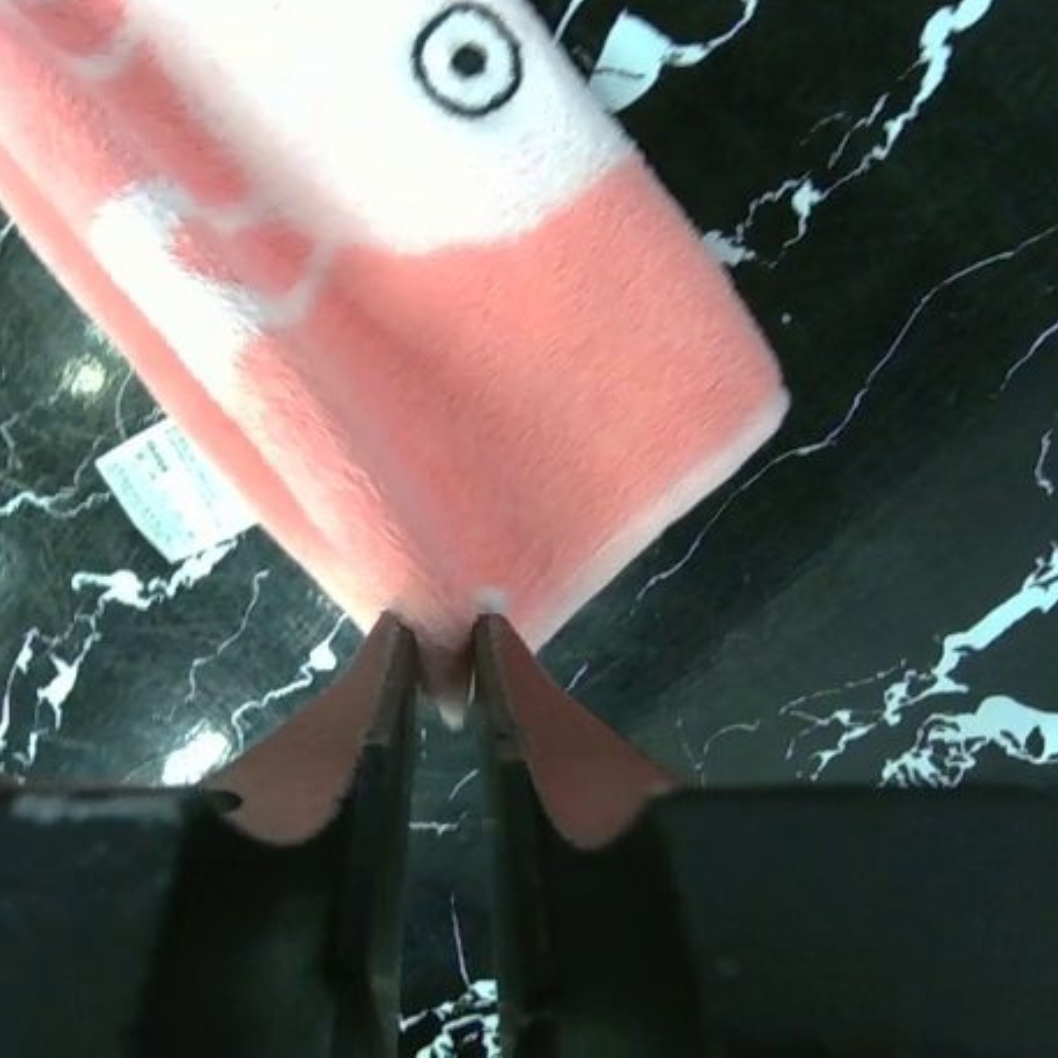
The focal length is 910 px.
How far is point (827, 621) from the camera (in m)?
0.211
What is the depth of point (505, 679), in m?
0.111
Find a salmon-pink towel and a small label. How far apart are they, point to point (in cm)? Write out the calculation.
Salmon-pink towel: at (329, 184), depth ≈ 17.3 cm
Small label: at (174, 496), depth ≈ 23.1 cm
Offset across the image ≈ 7.6 cm
Depth offset = 23.1 - 17.3 = 5.8 cm
Distance = √(offset across the image² + depth offset²) = √(7.6² + 5.8²) = 9.6 cm
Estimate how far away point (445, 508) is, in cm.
16.6
